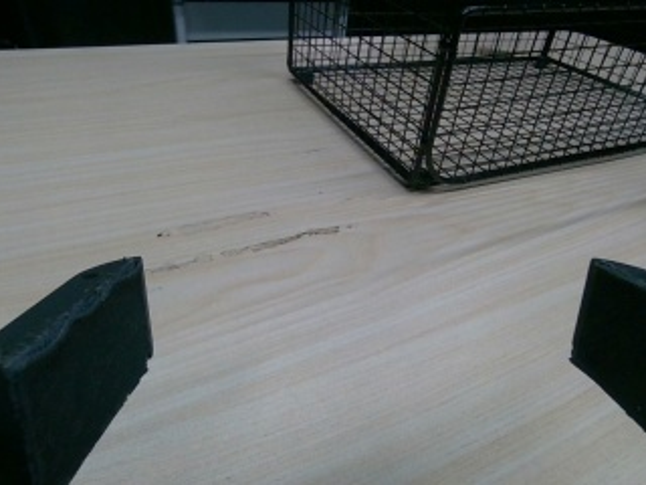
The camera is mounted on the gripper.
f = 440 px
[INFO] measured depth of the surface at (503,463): 13.7 centimeters
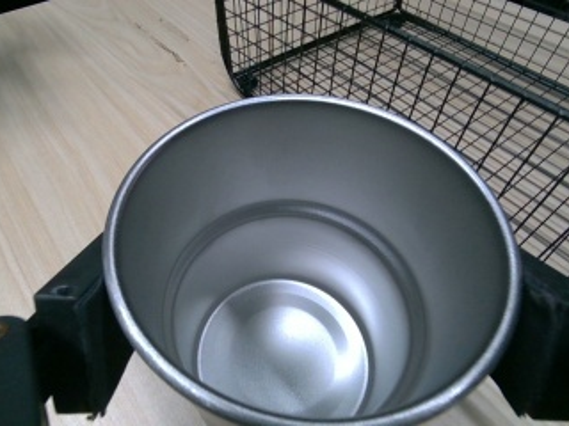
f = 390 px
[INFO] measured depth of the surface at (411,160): 8.6 centimeters
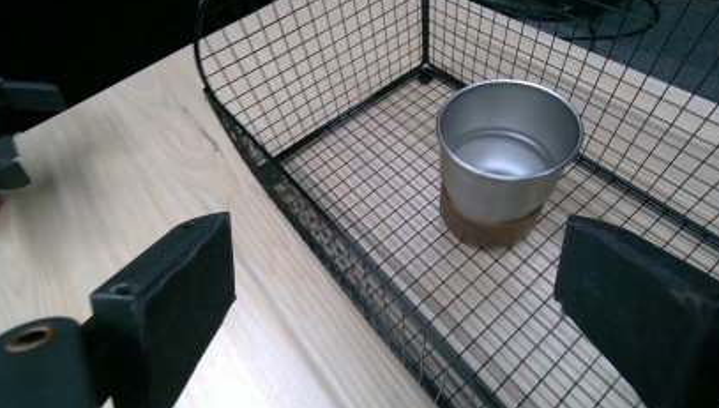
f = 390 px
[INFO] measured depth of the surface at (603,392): 21.6 centimeters
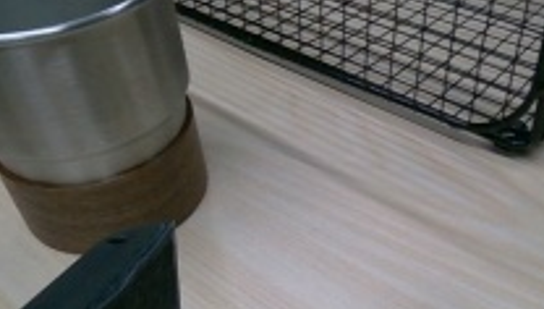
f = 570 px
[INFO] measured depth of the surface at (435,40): 29.8 centimeters
